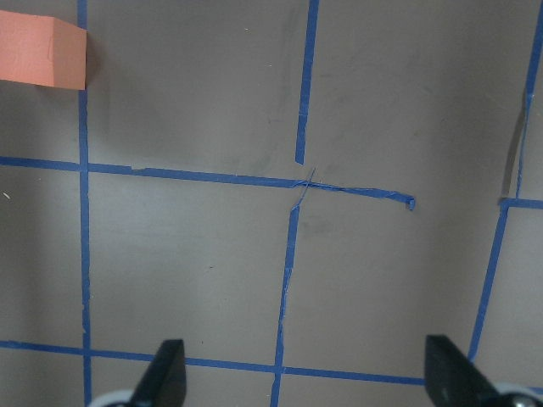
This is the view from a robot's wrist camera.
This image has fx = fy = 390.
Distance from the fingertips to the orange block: 0.370 m.
